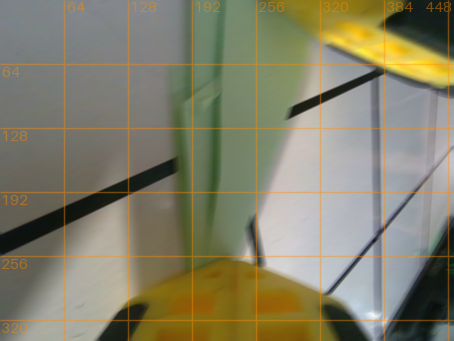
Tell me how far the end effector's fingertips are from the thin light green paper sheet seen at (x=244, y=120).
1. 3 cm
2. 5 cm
2.
